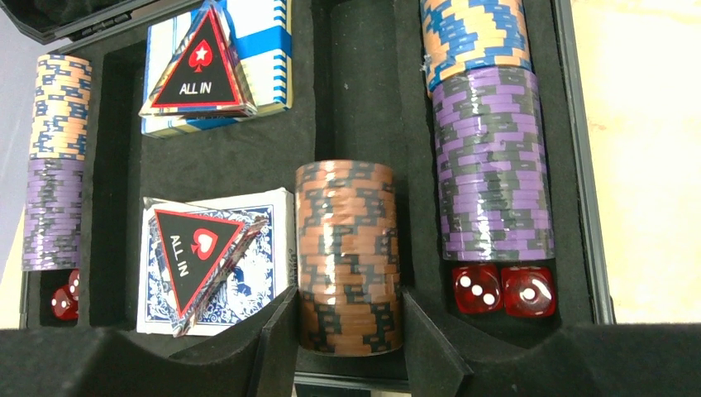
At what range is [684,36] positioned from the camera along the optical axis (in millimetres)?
163

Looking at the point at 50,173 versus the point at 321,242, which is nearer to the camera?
the point at 321,242

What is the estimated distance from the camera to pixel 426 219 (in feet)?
0.465

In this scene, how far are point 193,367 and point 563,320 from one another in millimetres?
125

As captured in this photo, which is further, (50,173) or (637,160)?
(50,173)

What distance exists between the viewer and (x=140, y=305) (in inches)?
7.23

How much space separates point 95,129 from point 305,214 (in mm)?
185

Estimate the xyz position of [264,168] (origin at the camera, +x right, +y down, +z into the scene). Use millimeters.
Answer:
(-44, -17, 172)

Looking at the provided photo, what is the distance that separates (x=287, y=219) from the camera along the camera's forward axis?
0.160m

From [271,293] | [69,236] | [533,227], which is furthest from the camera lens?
[69,236]

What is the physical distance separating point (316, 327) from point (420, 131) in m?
0.085

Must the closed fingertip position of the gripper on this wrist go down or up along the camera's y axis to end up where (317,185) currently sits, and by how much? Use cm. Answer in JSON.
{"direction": "up", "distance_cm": 4.2}

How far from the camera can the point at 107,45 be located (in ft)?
0.761

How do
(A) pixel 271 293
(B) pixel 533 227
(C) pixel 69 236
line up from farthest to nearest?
(C) pixel 69 236 → (A) pixel 271 293 → (B) pixel 533 227

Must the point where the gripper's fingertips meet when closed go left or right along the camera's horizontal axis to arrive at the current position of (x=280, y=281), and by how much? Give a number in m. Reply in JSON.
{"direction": "left", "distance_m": 0.031}

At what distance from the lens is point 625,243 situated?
16.3 cm

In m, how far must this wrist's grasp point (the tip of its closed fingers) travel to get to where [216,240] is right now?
0.067

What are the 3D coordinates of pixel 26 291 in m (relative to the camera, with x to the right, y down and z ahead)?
(-0.219, 0.059, 0.235)

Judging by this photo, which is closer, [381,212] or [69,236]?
[381,212]

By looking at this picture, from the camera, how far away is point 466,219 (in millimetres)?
126

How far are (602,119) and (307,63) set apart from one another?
0.145 metres

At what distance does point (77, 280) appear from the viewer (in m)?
0.225

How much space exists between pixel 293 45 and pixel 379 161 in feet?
0.234

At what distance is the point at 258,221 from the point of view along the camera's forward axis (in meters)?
0.161

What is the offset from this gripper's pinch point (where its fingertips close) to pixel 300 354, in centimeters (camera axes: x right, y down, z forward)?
(-2.2, 3.0, 1.0)

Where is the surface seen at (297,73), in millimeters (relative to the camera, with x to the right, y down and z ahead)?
(-29, -63, 173)

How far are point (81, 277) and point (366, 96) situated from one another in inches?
7.97
